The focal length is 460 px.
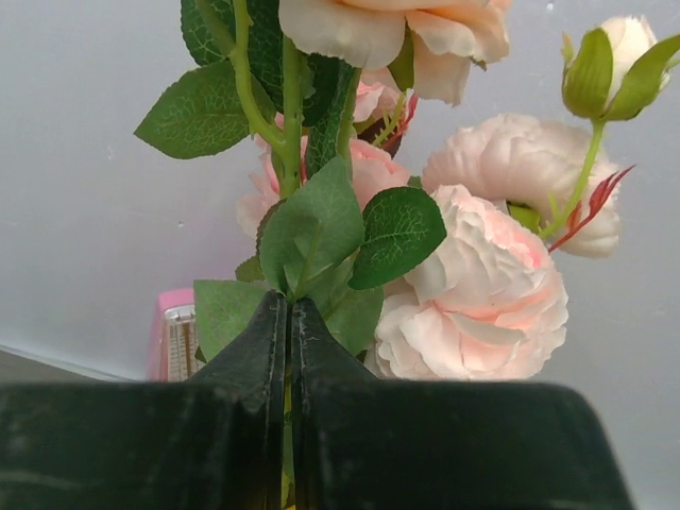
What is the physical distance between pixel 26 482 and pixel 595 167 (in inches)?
6.47

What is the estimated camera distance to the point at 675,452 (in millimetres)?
479

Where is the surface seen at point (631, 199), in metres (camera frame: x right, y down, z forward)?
(0.215, -0.041, 0.358)

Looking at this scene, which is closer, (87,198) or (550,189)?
(550,189)

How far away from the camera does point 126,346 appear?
537 mm

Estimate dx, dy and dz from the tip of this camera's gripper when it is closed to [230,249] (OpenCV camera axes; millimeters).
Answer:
(-93, -23, 299)

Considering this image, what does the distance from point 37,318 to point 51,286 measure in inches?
2.59

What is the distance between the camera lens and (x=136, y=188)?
42.7 cm

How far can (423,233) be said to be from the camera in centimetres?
13.3

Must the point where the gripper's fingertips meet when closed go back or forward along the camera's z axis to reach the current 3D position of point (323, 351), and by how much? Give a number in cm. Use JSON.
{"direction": "back", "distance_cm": 5.2}

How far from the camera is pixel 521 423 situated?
0.113 ft

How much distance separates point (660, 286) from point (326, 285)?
0.363 m

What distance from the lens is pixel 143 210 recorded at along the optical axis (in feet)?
1.439

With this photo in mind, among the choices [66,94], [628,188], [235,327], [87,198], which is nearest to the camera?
[235,327]

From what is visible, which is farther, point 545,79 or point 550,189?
point 545,79

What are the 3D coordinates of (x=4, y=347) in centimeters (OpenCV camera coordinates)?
(-45.3, 12.6, 57.6)

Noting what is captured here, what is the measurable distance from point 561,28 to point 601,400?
0.340 meters

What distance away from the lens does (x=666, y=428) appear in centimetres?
46.5

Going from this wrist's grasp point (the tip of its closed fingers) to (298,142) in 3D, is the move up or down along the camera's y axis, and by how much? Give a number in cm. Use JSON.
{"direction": "up", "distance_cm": 4.9}

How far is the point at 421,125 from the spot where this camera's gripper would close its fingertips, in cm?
24.7

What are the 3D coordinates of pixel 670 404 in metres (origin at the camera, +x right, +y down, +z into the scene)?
(0.304, 0.138, 0.450)

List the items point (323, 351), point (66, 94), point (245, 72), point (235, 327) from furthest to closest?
point (66, 94) → point (235, 327) → point (245, 72) → point (323, 351)

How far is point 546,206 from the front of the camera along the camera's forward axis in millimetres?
159

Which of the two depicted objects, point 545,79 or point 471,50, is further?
point 545,79

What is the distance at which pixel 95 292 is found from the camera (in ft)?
1.649

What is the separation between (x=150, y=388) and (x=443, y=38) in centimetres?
10.2

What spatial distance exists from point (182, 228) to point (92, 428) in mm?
436
